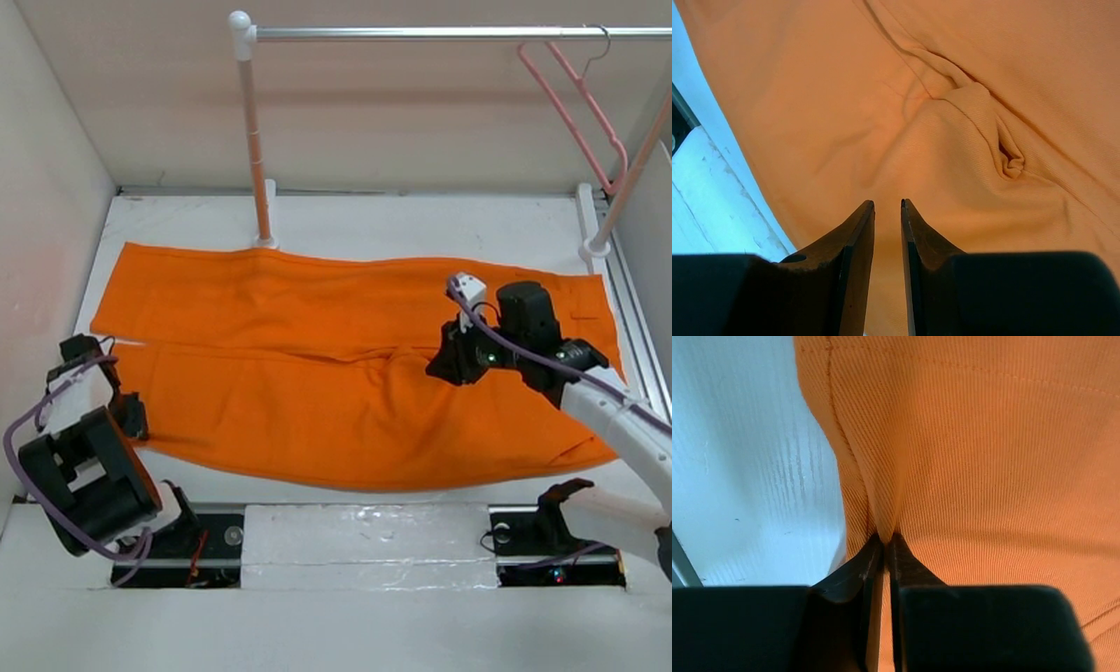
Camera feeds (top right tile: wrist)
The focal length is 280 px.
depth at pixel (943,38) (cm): 26.4
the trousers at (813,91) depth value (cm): 32.3
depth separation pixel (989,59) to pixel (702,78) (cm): 14.1
